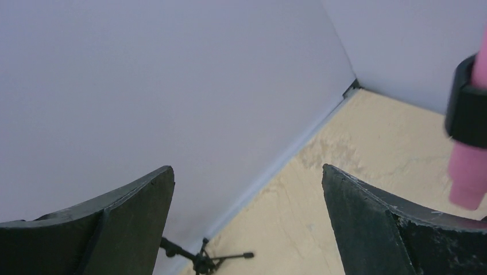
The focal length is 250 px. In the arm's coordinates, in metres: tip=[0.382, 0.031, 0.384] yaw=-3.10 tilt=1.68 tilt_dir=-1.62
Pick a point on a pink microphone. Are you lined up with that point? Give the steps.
Pink microphone: at (466, 120)
Spot straight below the gripper: below the picture
Offset right in the picture ≈ 0.120 m
Offset up in the picture ≈ 0.015 m
Picture right, in the arm's axes = (cos(yaw), sin(yaw)) = (cos(-3.10), sin(-3.10)) = (-0.999, -0.042)
Picture up, in the arm's axes = (-sin(yaw), cos(yaw)) = (0.042, -0.999)
Move = offset right * picture right + offset up * picture up = 0.120 * (-0.999, -0.042) + 0.015 * (0.042, -0.999) = (-0.119, -0.020) m
Target = tip + move = (0.382, 0.031) + (-0.119, -0.020) = (0.263, 0.011) m
Distance to move = sqrt((-0.119)^2 + (-0.020)^2) = 0.121 m
Lined up (within 0.02 m)? 0.121 >= 0.02, so no
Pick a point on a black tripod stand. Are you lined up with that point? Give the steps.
Black tripod stand: at (174, 249)
Spot straight below the gripper: below the picture
Offset right in the picture ≈ -0.359 m
Offset up in the picture ≈ 0.165 m
Picture right, in the arm's axes = (cos(yaw), sin(yaw)) = (cos(-3.10), sin(-3.10)) = (-0.999, -0.042)
Picture up, in the arm's axes = (-sin(yaw), cos(yaw)) = (0.042, -0.999)
Move = offset right * picture right + offset up * picture up = -0.359 * (-0.999, -0.042) + 0.165 * (0.042, -0.999) = (0.366, -0.150) m
Target = tip + move = (0.382, 0.031) + (0.366, -0.150) = (0.748, -0.119) m
Distance to move = sqrt(0.366^2 + (-0.150)^2) = 0.396 m
Lined up (within 0.02 m)? 0.396 >= 0.02, so no
